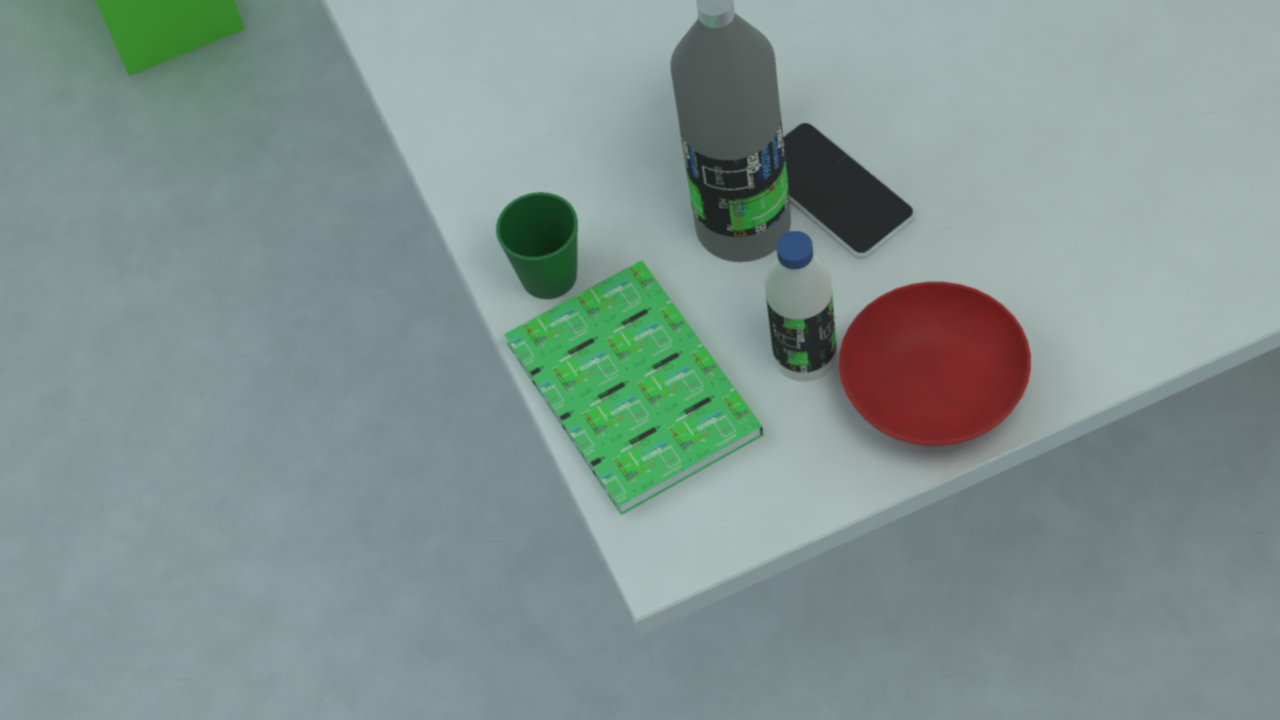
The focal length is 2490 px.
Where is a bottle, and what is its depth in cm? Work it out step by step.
Position in the image: (800, 310)
Endpoints: (767, 309), (832, 303)
Size in pixels = √((832 − 767)² + (309 − 303)²) = 65 px
Physical size ≈ 5.5 cm
Depth = focal length × physical size / size in pixels = 2490 × 5.5 / 65 = 210.7 cm
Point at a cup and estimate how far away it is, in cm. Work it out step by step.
Position in the image: (541, 243)
Endpoints: (537, 192), (537, 297)
Size in pixels = 297 − 192 = 105 px
Physical size ≈ 9.4 cm
Depth = focal length × physical size / size in pixels = 2490 × 9.4 / 105 = 222.9 cm
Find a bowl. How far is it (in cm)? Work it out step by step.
Position in the image: (935, 363)
Endpoints: (839, 364), (1030, 364)
Size in pixels = 1030 − 839 = 191 px
Physical size ≈ 16.3 cm
Depth = focal length × physical size / size in pixels = 2490 × 16.3 / 191 = 212.5 cm
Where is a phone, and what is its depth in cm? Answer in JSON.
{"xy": [841, 193], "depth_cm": 227.1}
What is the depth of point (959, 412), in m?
2.140
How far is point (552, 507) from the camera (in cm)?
284.6
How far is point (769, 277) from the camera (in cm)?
208.6
